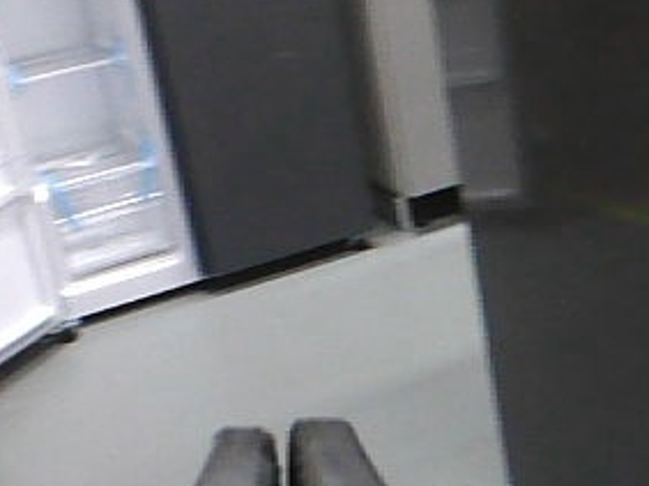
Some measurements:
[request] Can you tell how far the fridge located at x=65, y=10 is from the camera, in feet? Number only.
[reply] 10.0
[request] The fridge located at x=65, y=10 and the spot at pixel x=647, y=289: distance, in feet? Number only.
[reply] 7.2
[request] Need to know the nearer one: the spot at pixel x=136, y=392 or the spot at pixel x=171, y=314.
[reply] spot at pixel x=136, y=392
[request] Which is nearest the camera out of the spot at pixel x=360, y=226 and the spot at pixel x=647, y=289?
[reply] spot at pixel x=647, y=289
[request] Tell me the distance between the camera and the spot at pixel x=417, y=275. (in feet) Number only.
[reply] 9.1
